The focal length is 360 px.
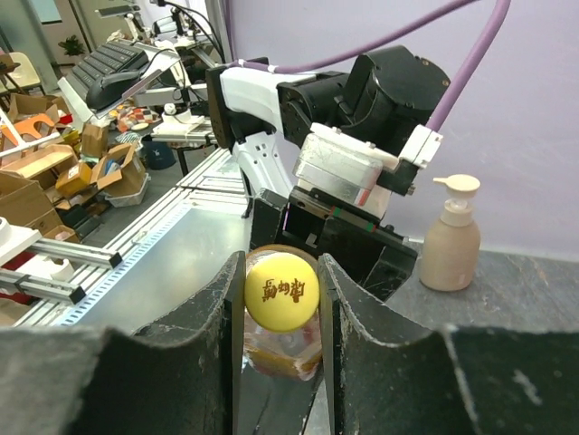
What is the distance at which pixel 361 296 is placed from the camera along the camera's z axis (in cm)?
9.7

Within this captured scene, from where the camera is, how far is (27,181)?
2001 mm

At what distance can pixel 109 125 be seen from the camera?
3126 millimetres

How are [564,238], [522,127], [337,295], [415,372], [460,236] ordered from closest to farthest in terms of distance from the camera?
[415,372] → [337,295] → [460,236] → [522,127] → [564,238]

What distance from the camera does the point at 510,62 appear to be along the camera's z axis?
0.568 meters

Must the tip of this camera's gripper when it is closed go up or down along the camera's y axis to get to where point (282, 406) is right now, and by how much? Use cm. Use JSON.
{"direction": "down", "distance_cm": 24.2}

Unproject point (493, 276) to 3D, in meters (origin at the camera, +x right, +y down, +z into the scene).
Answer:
(0.372, 0.105, 0.636)

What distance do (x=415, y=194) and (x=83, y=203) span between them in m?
2.435

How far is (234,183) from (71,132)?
2798 mm

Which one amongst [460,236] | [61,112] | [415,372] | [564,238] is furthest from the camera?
[61,112]

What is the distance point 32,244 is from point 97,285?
0.256 metres

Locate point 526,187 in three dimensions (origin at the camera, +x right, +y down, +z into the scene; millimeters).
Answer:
(454, -60, 666)

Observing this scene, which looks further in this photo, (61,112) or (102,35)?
(102,35)

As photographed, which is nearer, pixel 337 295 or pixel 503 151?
pixel 337 295

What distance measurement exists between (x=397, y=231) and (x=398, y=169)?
2.222 ft

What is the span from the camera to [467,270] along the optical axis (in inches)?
23.27

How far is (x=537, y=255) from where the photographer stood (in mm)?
699

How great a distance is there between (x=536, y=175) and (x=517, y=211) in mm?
82

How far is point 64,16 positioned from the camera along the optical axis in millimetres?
4231

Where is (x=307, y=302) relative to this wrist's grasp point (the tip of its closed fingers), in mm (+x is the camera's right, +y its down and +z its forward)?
(9, 13, -18)

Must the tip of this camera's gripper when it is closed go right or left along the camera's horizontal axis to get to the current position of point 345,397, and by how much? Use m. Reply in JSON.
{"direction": "right", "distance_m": 0.017}

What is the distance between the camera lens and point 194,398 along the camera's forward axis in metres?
0.063

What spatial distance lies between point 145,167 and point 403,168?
318.5cm

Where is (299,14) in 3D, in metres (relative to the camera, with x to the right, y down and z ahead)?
(0.022, -0.371, 0.638)

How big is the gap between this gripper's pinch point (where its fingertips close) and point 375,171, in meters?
0.066

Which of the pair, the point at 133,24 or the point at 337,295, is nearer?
the point at 337,295

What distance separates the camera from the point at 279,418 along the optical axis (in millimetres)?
475
